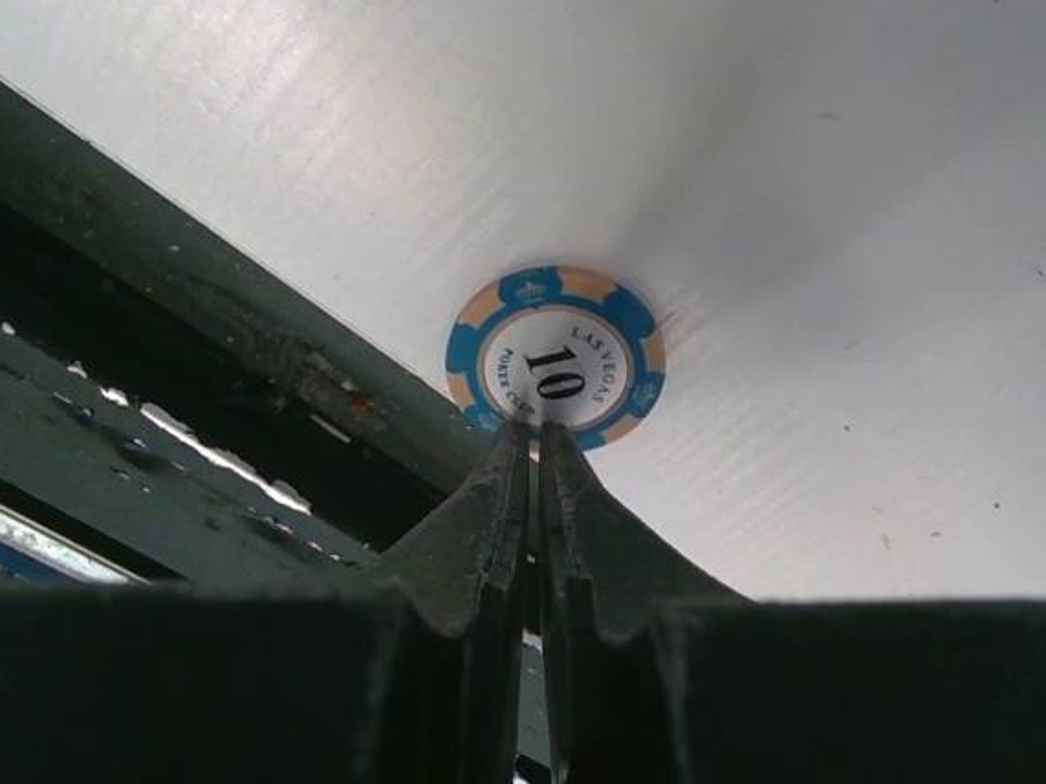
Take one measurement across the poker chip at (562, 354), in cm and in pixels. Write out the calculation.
Physical span ≈ 3.9 cm
Opposite edges: (451, 336), (664, 371)
Apparent span = √((664 − 451)² + (371 − 336)²) = 216 px
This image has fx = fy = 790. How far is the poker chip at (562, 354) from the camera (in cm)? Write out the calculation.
Distance = focal length × physical span / apparent span = 790 × 3.9 / 216 = 14.3 cm
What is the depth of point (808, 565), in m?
0.175
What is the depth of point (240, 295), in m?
0.158
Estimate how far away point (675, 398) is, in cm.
15.0
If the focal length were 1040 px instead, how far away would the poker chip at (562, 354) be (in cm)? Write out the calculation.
Distance = focal length × physical span / apparent span = 1040 × 3.9 / 216 = 18.8 cm
